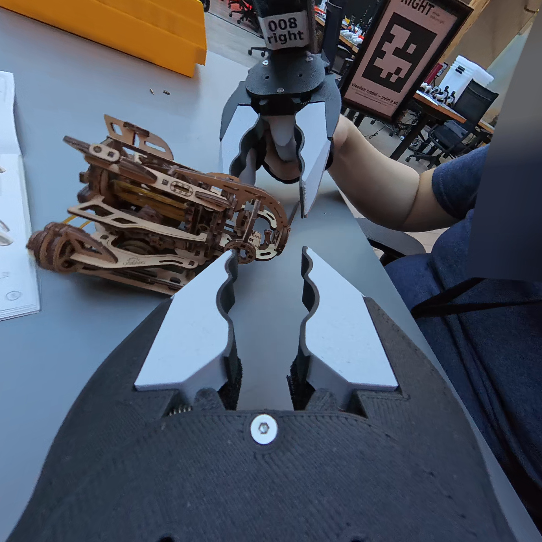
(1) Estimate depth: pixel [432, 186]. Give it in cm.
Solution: About 34.8 cm from the camera.
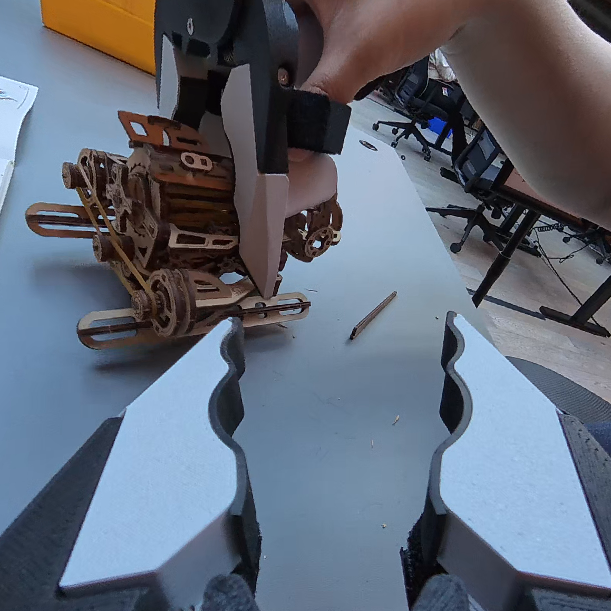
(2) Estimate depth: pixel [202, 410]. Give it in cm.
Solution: About 9.3 cm from the camera.
